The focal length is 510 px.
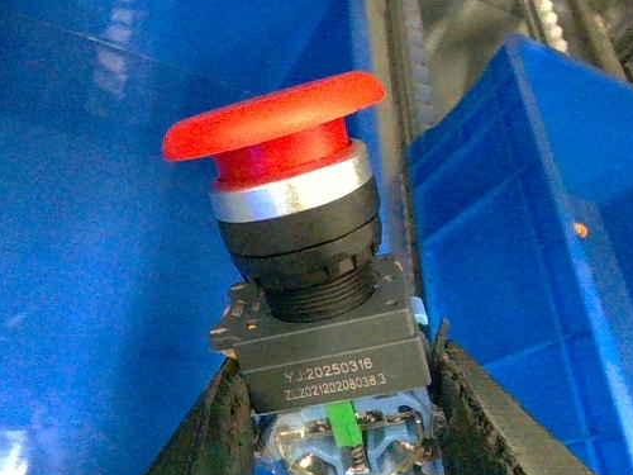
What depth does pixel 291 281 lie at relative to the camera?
0.082 metres

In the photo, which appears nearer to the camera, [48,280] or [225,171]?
[225,171]

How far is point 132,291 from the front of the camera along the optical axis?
356mm

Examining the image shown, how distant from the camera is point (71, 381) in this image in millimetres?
309

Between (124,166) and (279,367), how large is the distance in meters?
0.366

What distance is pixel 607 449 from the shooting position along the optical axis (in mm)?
252

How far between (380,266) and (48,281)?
0.311 metres

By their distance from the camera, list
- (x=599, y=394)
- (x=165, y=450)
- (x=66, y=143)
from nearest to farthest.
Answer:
(x=165, y=450)
(x=599, y=394)
(x=66, y=143)

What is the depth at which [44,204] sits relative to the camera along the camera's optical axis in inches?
14.38

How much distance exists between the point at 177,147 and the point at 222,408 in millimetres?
41

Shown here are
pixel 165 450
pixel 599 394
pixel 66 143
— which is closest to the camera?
pixel 165 450

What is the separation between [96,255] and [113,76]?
18.2 centimetres

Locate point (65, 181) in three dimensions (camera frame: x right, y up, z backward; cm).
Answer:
(-19.3, 4.3, -38.1)

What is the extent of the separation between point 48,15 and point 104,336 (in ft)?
0.994

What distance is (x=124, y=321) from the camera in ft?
1.126

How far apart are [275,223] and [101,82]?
0.429 m

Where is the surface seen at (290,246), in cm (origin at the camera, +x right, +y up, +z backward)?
(-0.4, -0.1, -7.9)

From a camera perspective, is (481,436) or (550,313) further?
(550,313)

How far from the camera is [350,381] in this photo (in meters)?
0.085

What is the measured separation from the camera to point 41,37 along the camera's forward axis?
0.439 metres

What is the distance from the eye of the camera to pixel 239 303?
0.096 metres

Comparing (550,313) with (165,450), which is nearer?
(165,450)

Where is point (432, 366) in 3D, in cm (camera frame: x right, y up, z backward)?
(2.1, -2.3, -9.0)
